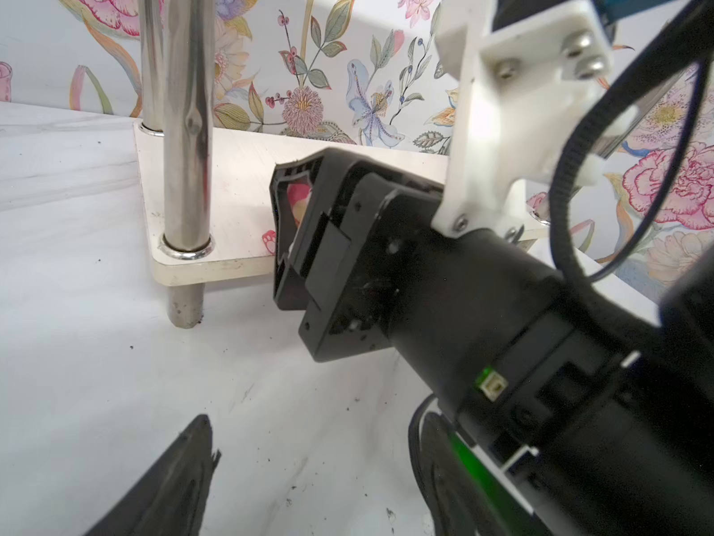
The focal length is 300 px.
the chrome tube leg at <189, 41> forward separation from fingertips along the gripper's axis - 8 cm
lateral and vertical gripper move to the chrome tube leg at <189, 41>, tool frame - Left 5 cm / up 11 cm
